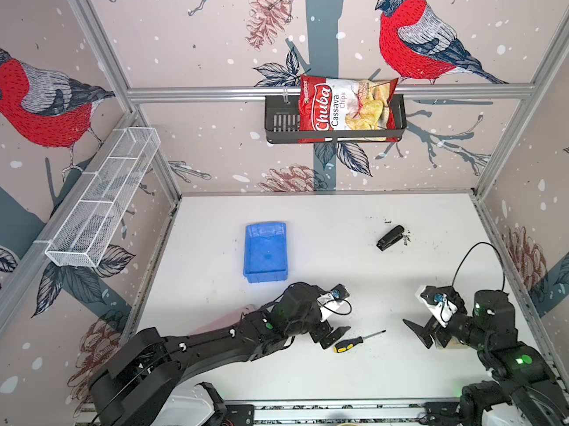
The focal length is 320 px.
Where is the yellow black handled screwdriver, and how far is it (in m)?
(346, 345), 0.844 m
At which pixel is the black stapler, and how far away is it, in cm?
(395, 235), 106.0 cm
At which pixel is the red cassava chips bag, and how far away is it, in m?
(332, 109), 0.893 m
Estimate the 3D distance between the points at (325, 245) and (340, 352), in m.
0.35
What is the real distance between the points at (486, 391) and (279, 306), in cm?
46.7
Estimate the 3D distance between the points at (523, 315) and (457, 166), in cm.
55.1
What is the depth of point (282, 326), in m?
0.65
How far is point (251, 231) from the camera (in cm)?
108.6
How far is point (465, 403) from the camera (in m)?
0.67
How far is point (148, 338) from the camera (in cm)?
45.6
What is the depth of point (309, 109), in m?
0.90
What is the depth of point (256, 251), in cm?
106.7
